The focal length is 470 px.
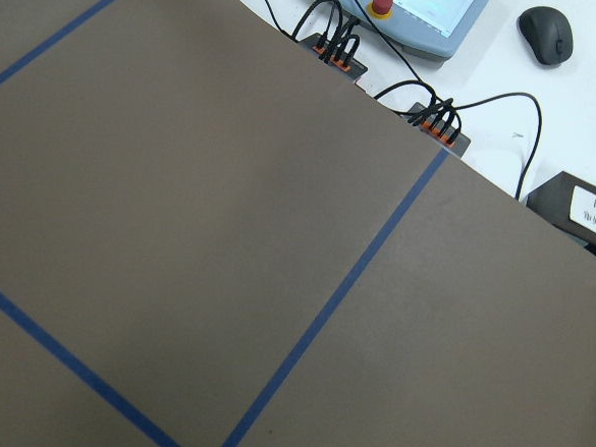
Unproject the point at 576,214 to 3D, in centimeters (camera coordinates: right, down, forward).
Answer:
(33.4, -1.1, 57.0)

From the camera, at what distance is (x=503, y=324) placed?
46.5 centimetres

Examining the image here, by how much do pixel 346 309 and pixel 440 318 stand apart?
3.65 inches

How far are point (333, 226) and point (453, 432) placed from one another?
0.215 metres

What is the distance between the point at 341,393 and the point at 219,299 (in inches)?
5.35

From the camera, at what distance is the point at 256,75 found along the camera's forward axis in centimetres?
52.0

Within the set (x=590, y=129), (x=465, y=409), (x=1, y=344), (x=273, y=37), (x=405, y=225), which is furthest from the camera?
(x=590, y=129)

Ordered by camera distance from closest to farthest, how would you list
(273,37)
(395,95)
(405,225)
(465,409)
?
(465,409), (405,225), (273,37), (395,95)

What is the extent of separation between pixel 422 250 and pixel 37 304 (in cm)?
35.9

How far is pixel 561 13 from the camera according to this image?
0.744 meters

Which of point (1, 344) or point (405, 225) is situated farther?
point (405, 225)

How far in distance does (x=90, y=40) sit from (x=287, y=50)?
0.215m

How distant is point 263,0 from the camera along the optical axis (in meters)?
0.699

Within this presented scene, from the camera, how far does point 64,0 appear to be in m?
0.513

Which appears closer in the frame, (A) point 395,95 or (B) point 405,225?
(B) point 405,225

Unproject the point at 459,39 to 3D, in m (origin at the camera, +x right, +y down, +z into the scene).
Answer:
(0.236, -0.269, 0.687)

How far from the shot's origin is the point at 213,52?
52.1 cm

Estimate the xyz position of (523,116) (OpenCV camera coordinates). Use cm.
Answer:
(33.3, -15.8, 70.0)

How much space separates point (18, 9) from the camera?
0.499 m

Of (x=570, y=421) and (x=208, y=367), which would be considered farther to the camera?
(x=570, y=421)

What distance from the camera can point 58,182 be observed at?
1.438ft

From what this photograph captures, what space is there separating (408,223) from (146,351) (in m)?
0.280

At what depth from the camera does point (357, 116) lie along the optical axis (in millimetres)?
523
